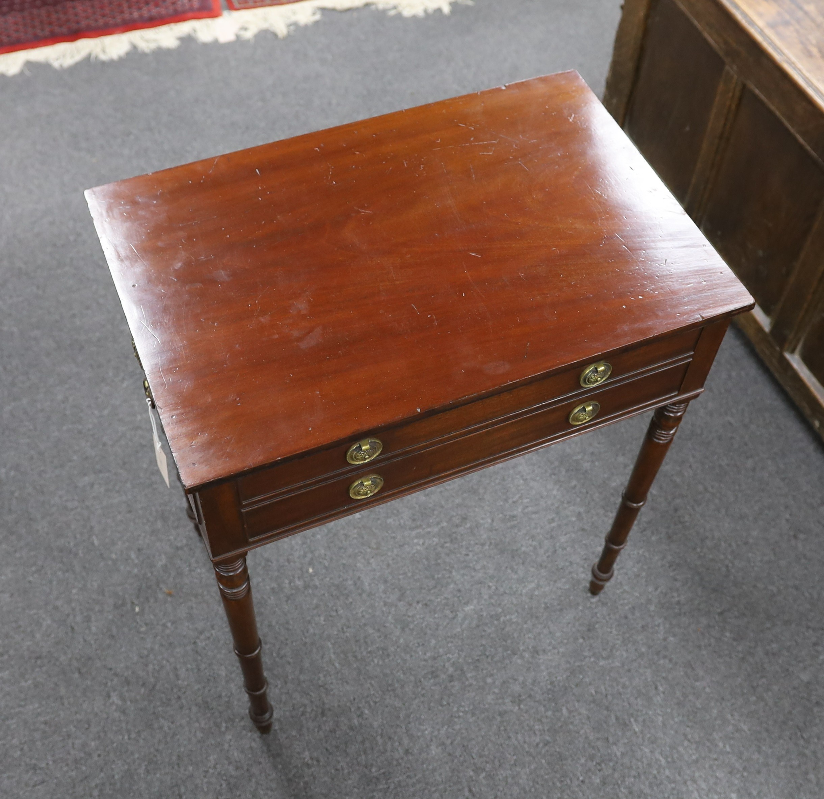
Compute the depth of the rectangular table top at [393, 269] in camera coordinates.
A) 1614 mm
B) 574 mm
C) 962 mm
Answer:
A
